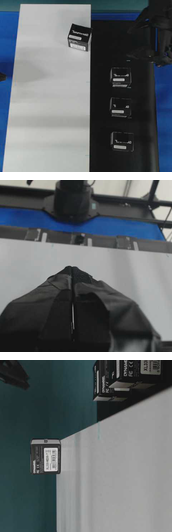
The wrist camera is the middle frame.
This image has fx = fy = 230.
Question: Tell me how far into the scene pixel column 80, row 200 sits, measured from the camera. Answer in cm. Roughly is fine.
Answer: Its depth is about 72cm.

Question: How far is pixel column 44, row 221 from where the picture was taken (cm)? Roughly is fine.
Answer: The depth is 71cm.

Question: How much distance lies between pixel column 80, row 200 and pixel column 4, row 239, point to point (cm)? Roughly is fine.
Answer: I'd say 40cm.

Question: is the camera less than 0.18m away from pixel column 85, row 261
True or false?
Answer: False.

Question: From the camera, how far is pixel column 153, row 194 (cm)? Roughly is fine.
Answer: It's roughly 92cm from the lens.

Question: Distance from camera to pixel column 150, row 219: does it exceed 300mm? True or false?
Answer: True.

